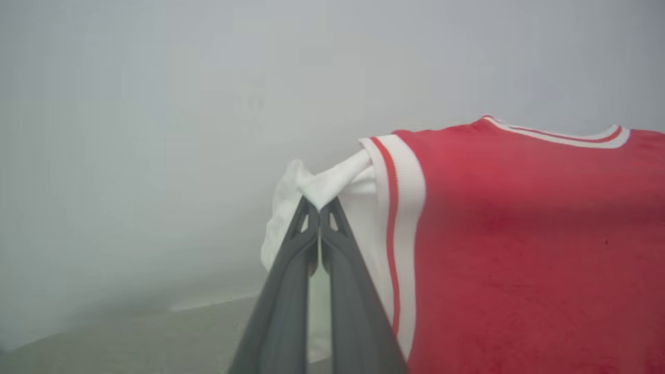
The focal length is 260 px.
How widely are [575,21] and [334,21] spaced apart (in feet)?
1.438

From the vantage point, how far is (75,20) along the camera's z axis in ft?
1.005

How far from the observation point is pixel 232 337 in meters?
0.306

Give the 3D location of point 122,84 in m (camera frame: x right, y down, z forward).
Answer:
(-0.294, -0.134, 0.350)

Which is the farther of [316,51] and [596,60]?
[596,60]

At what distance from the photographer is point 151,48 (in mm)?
337

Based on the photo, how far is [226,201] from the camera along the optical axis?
1.515 feet

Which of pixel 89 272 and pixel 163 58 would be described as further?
pixel 89 272

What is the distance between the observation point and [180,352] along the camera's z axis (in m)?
0.289

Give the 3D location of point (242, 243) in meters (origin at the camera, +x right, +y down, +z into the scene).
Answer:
(-0.177, 0.130, 0.511)

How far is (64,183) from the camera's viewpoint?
0.396m

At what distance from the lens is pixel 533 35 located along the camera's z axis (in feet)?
1.386

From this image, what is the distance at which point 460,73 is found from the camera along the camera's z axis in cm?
43.1

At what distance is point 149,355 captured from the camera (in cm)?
28.5

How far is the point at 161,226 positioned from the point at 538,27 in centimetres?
75.6

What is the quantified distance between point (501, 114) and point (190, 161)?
57.0 cm

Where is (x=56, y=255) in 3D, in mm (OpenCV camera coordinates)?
(-516, 145, 452)

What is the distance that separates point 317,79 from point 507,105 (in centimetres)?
36.7

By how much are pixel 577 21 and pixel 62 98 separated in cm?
84.3

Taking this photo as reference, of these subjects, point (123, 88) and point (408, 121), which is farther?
point (408, 121)

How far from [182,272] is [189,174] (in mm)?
214
